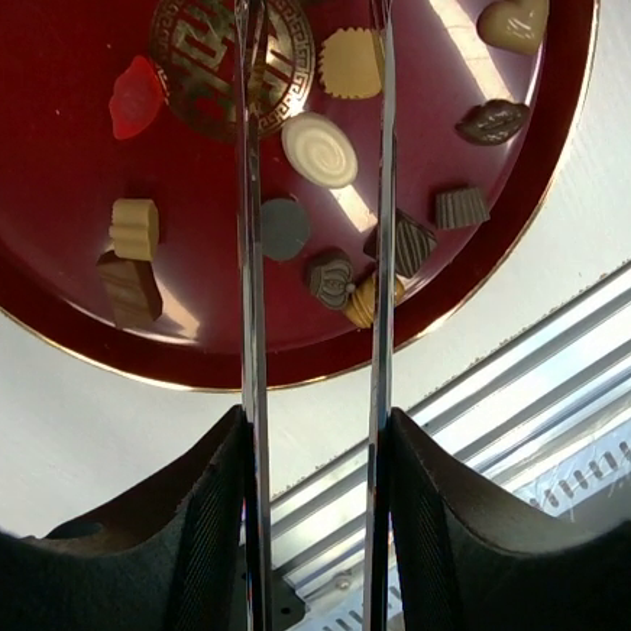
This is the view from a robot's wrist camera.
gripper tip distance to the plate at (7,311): 17.7 cm
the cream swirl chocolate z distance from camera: 24.8 cm
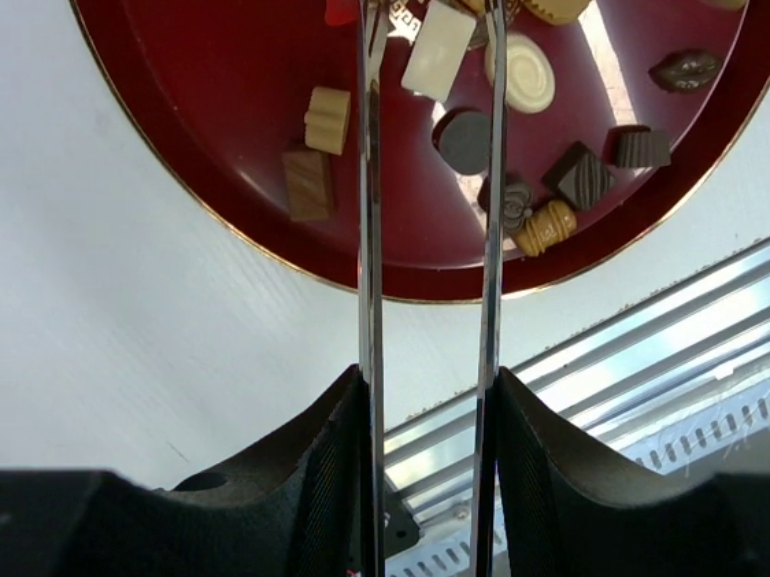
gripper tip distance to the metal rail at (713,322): 24.0 cm
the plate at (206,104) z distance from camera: 24.2 cm
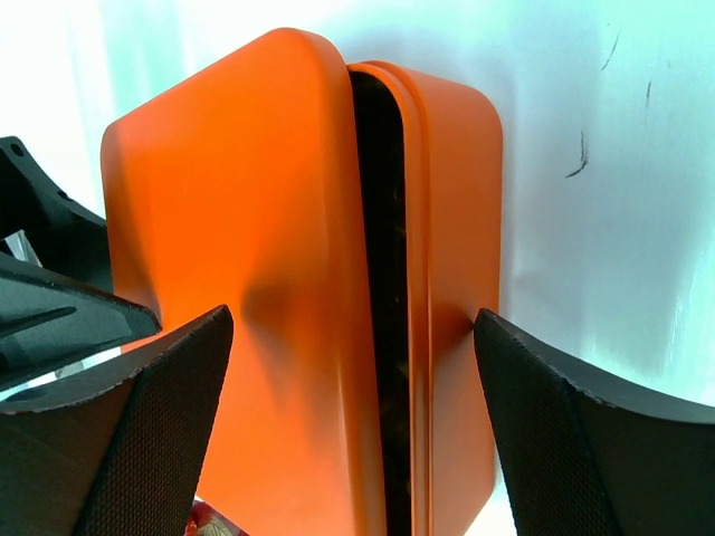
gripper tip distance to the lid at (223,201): 6.0 cm
